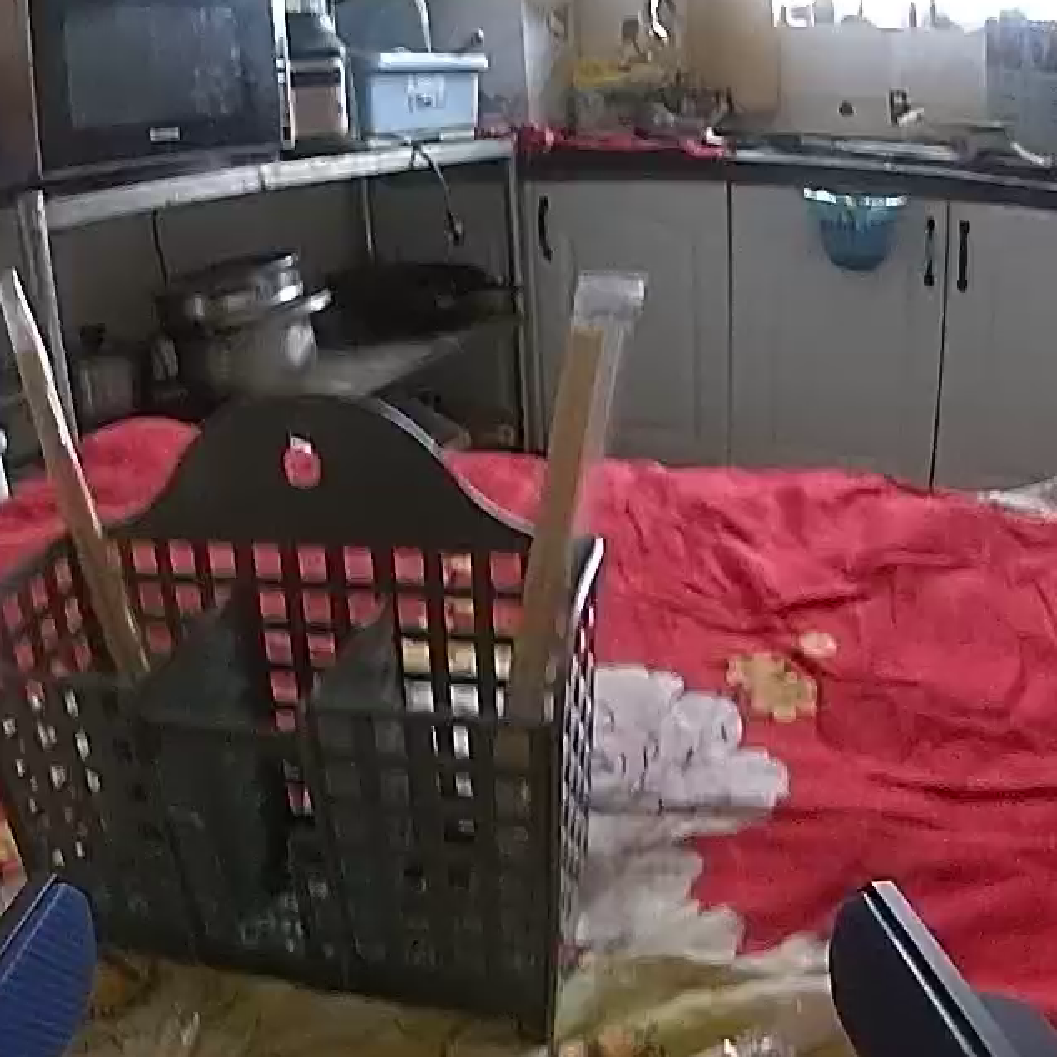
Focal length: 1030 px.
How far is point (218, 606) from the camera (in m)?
0.298
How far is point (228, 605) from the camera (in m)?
0.302
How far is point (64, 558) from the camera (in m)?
0.316
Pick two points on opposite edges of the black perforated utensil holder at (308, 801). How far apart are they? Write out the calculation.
Physical size ≈ 17.1 cm
Edge pixels: (222, 964), (346, 400)
Apparent size = √((346 - 222)² + (964 - 400)²) = 577 px
